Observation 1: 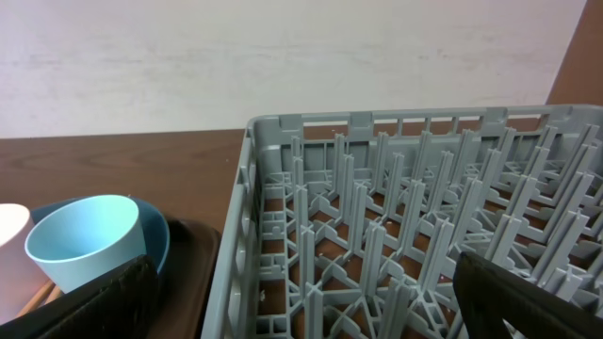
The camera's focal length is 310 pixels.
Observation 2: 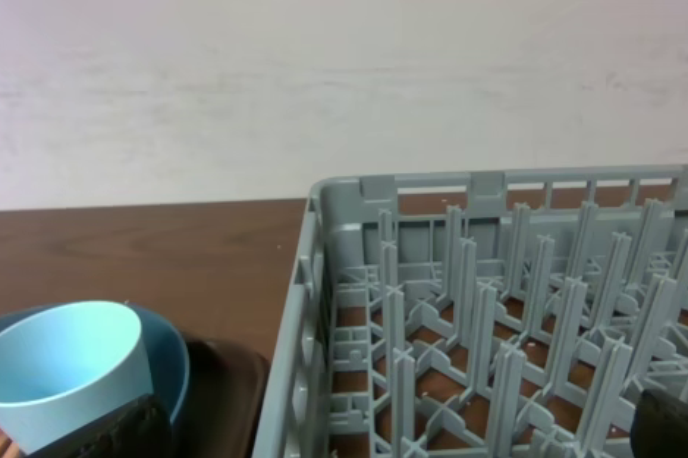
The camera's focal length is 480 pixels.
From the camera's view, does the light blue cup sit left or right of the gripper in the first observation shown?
left
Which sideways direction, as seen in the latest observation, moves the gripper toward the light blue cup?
left
